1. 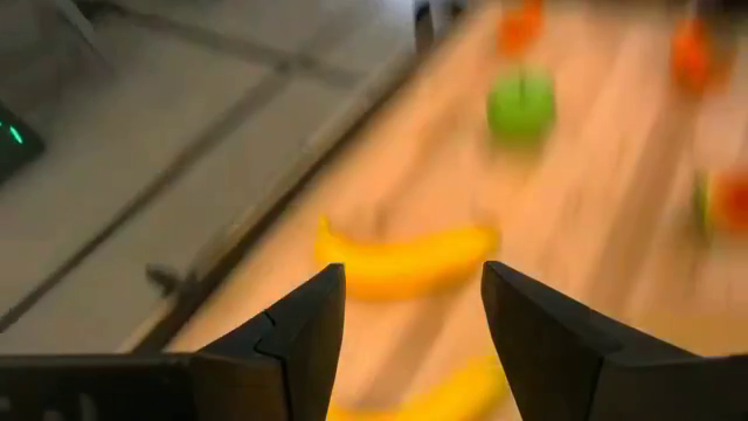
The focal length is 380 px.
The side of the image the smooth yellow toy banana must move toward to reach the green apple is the right.
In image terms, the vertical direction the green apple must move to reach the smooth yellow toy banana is down.
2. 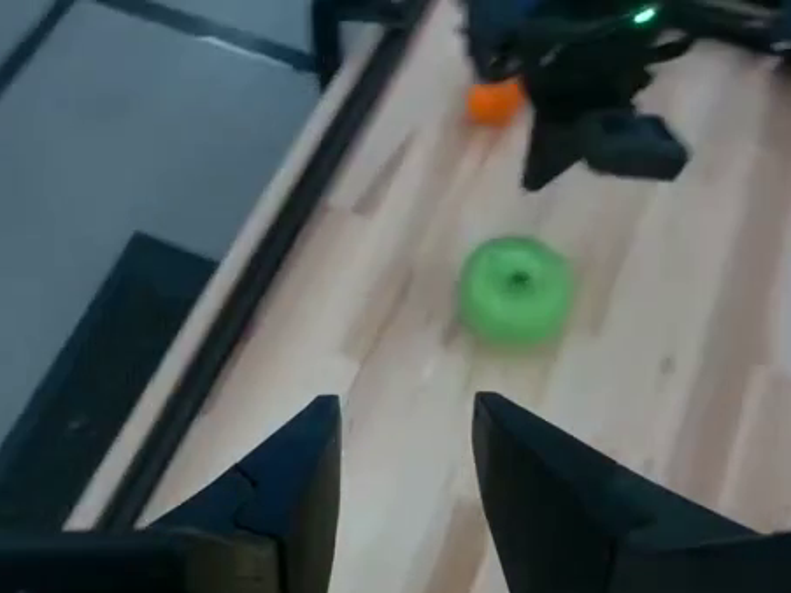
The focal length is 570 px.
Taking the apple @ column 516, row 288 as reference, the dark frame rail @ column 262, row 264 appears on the left side in the photo.
